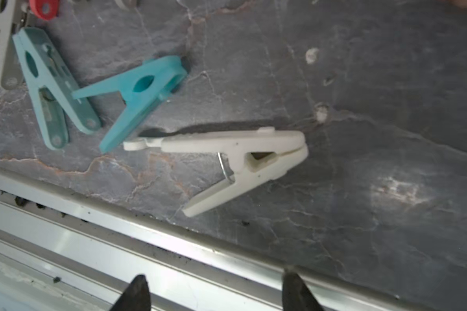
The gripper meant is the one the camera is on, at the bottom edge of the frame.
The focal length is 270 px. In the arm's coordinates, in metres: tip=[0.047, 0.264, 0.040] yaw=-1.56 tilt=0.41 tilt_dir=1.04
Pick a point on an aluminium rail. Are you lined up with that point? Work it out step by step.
Aluminium rail: at (195, 238)
Spot straight below the gripper: (237, 237)
Offset right in the picture ~ -0.021 m
Offset up in the picture ~ -0.006 m
Picture right, in the arm's axes = (cos(yaw), sin(yaw)) = (cos(-1.56), sin(-1.56)) = (0.011, -1.000)
Picture up, in the arm's axes = (-sin(yaw), cos(yaw)) = (1.000, 0.011)
Move = offset right * picture right + offset up * picture up = -0.021 * (0.011, -1.000) + (-0.006) * (1.000, 0.011) = (-0.006, 0.021) m
Target = tip + move = (0.047, 0.264) + (-0.006, 0.021) = (0.041, 0.285) m
Distance to move = sqrt((-0.006)**2 + 0.021**2) = 0.022 m
Lined up (within 0.02 m)? 0.022 >= 0.02, so no
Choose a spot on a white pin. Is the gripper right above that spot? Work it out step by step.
White pin: at (236, 156)
Spot straight below the gripper: (237, 237)
Offset right in the picture ~ 0.001 m
Offset up in the picture ~ 0.042 m
Picture right, in the arm's axes = (cos(yaw), sin(yaw)) = (cos(-1.56), sin(-1.56)) = (0.011, -1.000)
Picture up, in the arm's axes = (-sin(yaw), cos(yaw)) = (1.000, 0.011)
Move = offset right * picture right + offset up * picture up = 0.001 * (0.011, -1.000) + 0.042 * (1.000, 0.011) = (0.042, -0.001) m
Target = tip + move = (0.047, 0.264) + (0.042, -0.001) = (0.089, 0.263) m
Distance to move = sqrt(0.042**2 + (-0.001)**2) = 0.042 m
Lined up (within 0.02 m)? 0.042 >= 0.02, so no
